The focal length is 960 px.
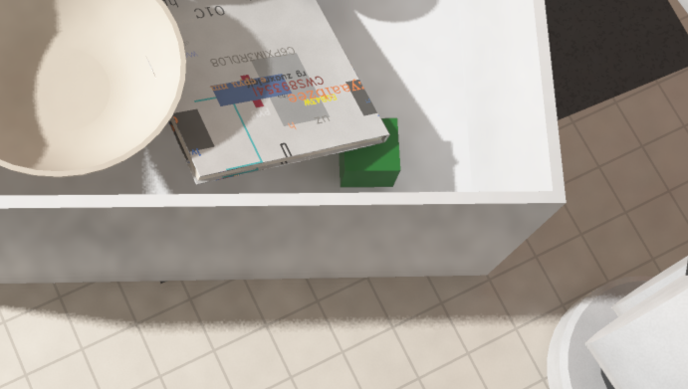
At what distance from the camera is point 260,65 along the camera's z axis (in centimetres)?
59.9

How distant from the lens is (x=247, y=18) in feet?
2.019

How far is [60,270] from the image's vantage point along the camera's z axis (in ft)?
1.885

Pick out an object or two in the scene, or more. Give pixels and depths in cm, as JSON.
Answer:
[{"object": "block", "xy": [372, 162], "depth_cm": 61.0}, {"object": "bowl", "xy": [55, 64], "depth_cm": 56.8}]

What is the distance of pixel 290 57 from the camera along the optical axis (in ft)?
2.004

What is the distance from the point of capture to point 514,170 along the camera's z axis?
0.544 m

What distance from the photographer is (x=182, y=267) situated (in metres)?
0.579

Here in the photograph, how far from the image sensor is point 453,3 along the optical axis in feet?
2.259

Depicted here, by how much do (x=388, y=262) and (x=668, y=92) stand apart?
257 millimetres

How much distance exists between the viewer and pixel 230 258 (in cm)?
56.1

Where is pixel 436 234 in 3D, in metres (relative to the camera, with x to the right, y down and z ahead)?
(0.051, 0.022, 0.524)

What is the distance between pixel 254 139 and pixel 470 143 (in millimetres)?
163

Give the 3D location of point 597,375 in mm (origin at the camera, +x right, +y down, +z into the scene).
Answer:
(156, 111, 587)

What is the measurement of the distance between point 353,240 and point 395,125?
116mm
